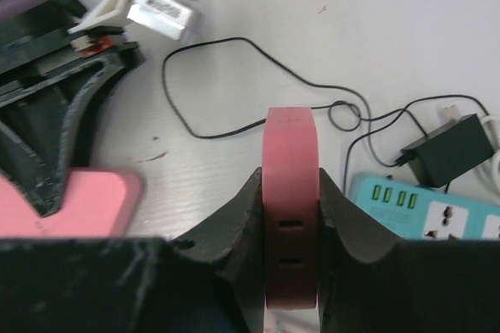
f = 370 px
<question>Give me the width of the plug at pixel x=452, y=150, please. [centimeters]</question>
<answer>4.6</answer>
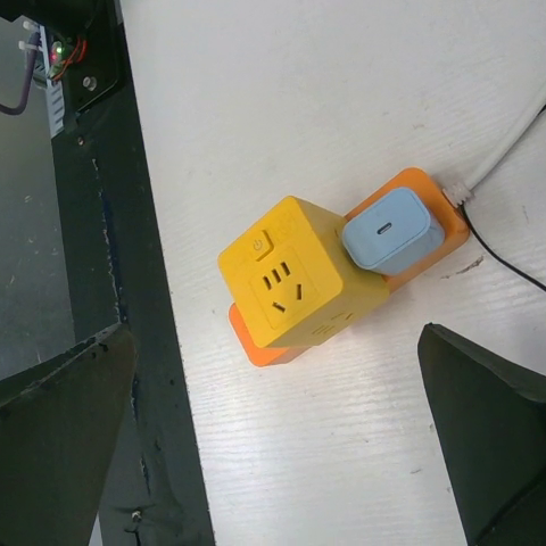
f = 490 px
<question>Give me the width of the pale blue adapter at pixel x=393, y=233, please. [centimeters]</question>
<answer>4.2</answer>
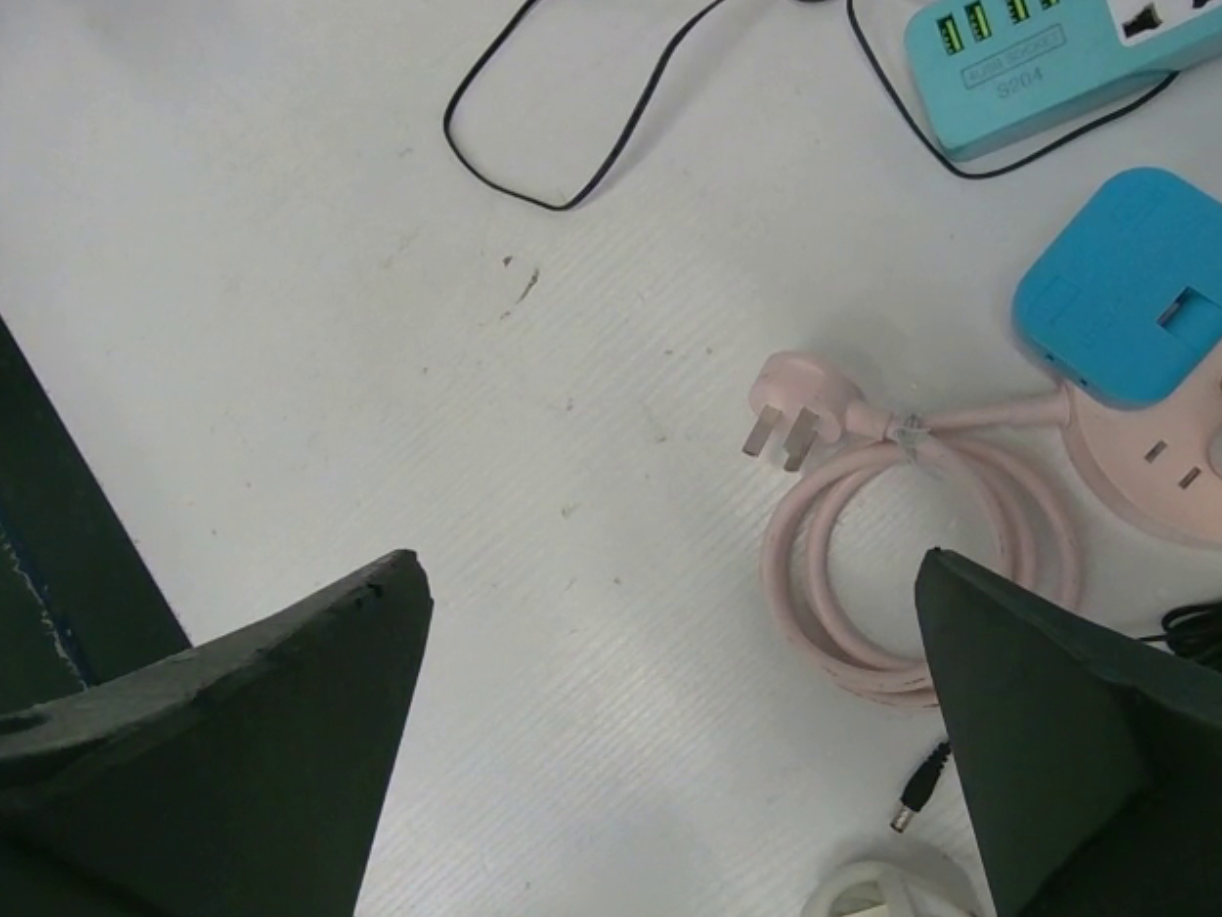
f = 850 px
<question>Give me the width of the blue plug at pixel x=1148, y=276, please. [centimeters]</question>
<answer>6.6</answer>
